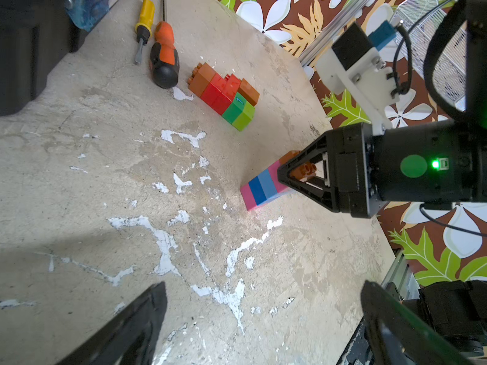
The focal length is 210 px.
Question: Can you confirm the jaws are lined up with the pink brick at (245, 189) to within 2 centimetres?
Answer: no

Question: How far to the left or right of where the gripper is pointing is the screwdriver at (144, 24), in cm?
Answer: left by 15.7 centimetres

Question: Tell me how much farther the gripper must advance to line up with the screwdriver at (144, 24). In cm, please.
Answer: 25.7 centimetres

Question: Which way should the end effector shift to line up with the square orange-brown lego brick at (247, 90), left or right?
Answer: left

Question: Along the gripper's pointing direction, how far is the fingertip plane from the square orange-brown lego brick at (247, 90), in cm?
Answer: 30.7 centimetres

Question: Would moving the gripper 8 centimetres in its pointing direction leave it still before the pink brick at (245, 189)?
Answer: yes

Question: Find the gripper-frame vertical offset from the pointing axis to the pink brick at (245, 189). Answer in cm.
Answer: down by 4.7 centimetres

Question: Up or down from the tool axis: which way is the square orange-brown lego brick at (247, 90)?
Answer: up

